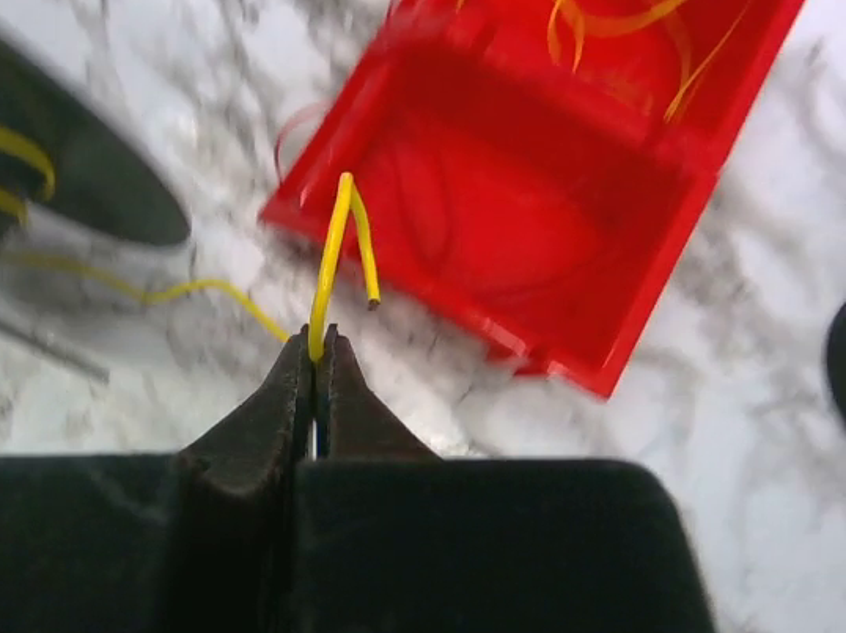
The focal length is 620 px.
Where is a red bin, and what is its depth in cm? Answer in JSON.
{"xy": [516, 204], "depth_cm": 35.0}
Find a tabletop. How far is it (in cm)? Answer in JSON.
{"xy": [785, 519], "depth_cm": 32.4}
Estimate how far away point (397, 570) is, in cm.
3.1
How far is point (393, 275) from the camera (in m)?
0.264
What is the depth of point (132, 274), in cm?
34.0
